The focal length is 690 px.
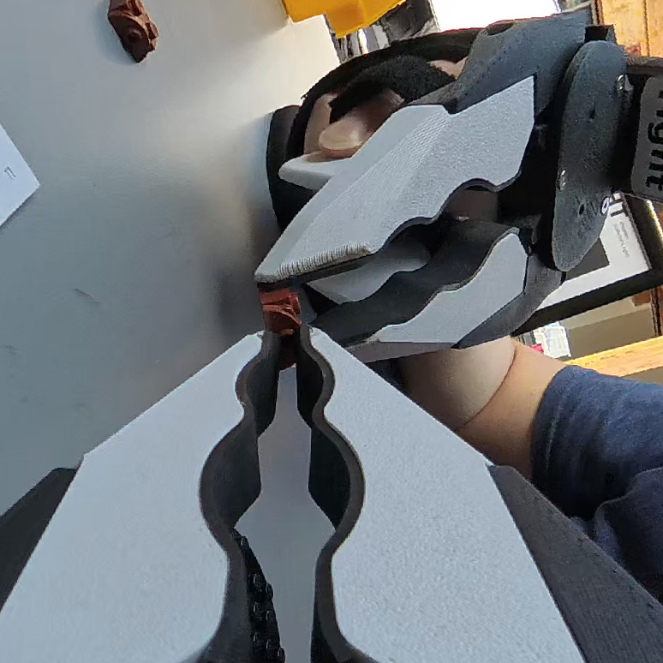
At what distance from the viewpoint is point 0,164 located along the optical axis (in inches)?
5.45

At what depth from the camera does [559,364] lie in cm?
49.3

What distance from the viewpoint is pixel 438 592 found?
0.07 metres

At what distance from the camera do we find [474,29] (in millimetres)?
233

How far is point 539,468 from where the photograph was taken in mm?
456

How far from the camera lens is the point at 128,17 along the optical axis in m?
0.21

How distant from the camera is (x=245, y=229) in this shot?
279 millimetres

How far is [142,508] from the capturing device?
8.6 centimetres
